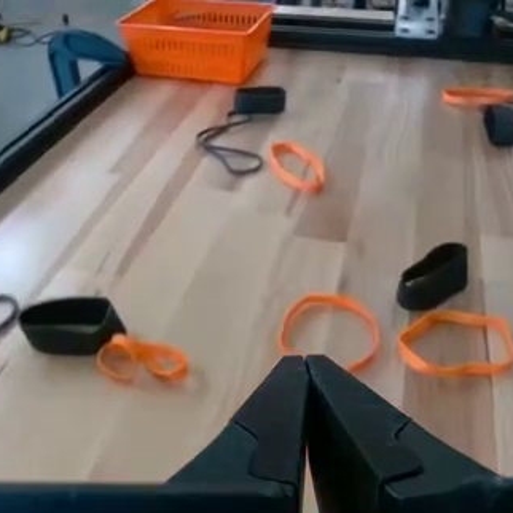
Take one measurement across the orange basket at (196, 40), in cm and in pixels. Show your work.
Real size ≈ 15.5 cm
Edge pixels: (124, 35), (267, 45)
Size in the image = √((267 − 124)² + (45 − 35)²) = 143 px
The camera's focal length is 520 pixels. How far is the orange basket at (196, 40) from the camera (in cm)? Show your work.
Depth = focal length × real size ÷ size in the image = 520 × 15.5 ÷ 143 = 56.4 cm
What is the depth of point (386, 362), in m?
0.276
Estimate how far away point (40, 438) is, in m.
0.246
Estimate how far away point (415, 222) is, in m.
0.369
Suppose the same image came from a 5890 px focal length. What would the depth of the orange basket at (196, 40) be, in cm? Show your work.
Depth = focal length × real size ÷ size in the image = 5890 × 15.5 ÷ 143 = 638.4 cm
